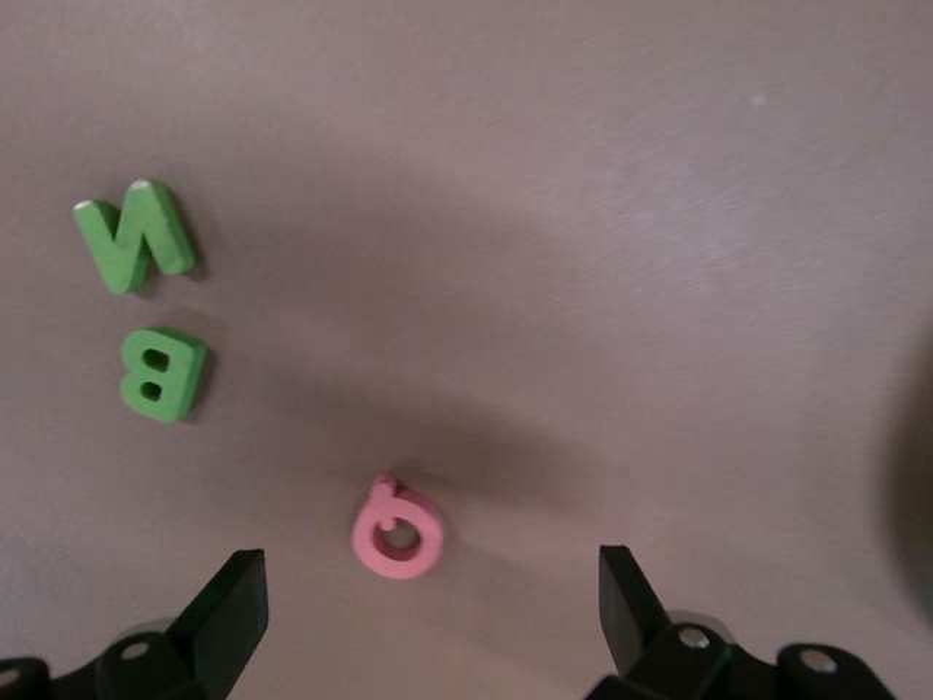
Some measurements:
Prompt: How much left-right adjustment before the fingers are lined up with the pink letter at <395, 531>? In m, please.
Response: left by 0.016 meters

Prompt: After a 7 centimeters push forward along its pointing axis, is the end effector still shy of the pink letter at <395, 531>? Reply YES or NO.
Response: NO

